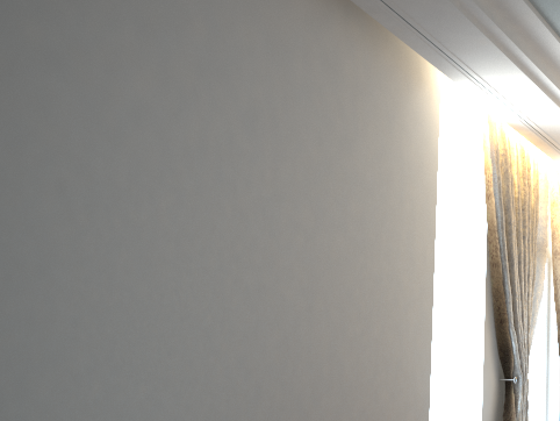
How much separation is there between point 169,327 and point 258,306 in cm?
94

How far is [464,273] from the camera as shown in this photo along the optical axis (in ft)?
34.7

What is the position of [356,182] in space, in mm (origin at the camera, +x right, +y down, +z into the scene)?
(592, -221, 7991)

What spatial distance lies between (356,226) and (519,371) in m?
3.63

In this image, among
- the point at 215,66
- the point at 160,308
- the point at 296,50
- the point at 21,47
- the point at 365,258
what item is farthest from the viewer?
the point at 365,258

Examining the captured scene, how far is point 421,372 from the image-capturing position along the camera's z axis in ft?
29.3

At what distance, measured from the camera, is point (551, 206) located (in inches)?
492

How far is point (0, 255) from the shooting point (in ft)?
16.0

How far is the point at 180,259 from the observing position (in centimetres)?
603

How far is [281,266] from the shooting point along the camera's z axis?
6.99 m

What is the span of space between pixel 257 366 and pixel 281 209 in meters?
1.08

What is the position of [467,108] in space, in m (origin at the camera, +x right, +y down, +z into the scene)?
(1.87, -1.02, 10.16)

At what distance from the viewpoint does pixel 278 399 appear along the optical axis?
6.88 meters

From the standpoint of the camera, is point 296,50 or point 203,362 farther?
point 296,50

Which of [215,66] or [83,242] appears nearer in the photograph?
[83,242]

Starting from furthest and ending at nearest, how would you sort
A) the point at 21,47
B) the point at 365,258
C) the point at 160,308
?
the point at 365,258
the point at 160,308
the point at 21,47

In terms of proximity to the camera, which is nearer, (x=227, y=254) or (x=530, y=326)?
(x=227, y=254)

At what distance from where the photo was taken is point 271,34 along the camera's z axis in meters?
7.00

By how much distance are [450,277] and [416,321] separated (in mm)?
1873

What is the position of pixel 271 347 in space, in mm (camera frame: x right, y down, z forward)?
(-55, 902, 6831)

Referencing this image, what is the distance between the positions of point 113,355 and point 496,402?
6105mm

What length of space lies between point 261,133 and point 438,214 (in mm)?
4415

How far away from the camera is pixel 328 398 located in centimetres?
747
